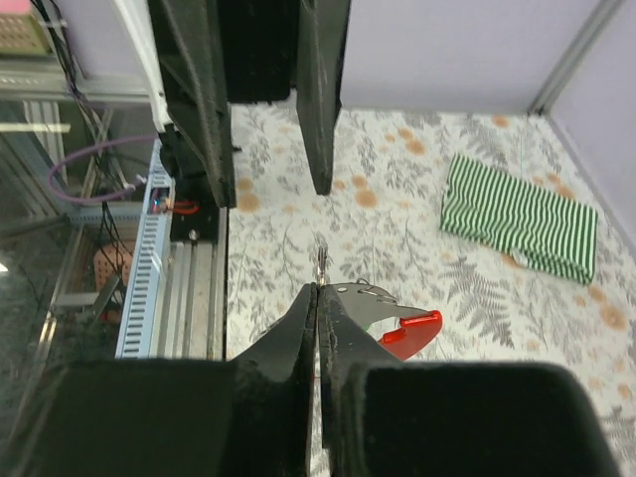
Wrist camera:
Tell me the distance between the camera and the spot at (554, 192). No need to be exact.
0.75 metres

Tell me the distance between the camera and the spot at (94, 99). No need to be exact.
0.75 metres

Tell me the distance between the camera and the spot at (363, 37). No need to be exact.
0.75 metres

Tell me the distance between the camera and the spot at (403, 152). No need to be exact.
0.76 metres

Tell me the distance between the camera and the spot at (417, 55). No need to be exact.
0.80 metres

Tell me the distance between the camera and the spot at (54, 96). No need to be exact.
0.74 metres

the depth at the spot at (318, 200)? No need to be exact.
0.66 metres

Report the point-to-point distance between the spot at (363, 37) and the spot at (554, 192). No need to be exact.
0.48 metres

